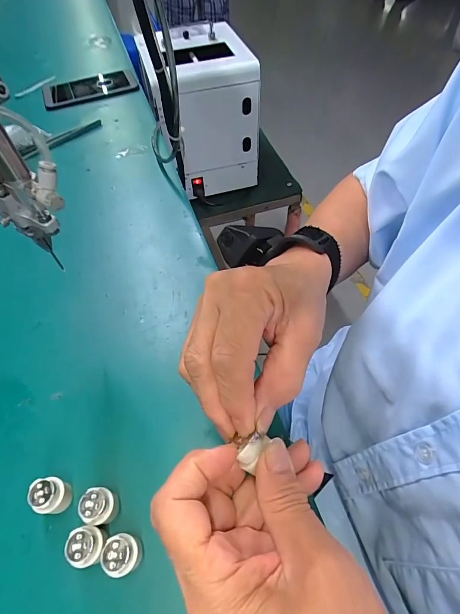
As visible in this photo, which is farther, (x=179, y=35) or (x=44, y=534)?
(x=179, y=35)

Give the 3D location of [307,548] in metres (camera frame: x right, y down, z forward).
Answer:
(0.031, 0.098, 0.138)

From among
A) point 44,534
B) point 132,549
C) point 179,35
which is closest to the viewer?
point 132,549

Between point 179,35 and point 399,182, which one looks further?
point 179,35

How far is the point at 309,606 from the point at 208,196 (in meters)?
0.828

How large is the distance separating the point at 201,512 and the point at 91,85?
772mm

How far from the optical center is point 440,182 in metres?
0.218

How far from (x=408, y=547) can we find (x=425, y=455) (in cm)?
7.9

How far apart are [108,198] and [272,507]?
411mm

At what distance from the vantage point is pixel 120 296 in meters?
0.345

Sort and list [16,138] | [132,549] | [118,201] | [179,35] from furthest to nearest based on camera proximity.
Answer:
[179,35], [16,138], [118,201], [132,549]

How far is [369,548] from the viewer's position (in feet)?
0.967

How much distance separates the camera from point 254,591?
133 mm

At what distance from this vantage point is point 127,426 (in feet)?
0.909

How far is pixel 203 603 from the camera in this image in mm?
130

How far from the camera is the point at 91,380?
298 mm

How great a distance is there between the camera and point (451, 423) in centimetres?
20.2

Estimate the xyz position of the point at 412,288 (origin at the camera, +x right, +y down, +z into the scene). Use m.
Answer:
(0.126, -0.013, 0.234)

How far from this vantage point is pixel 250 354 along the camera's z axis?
0.169 metres

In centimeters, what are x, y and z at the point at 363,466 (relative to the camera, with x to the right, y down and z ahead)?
(11.0, 13.1, 28.1)

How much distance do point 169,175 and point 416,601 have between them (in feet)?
1.596

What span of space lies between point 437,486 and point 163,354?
0.222 meters

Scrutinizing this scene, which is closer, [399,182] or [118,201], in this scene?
[399,182]
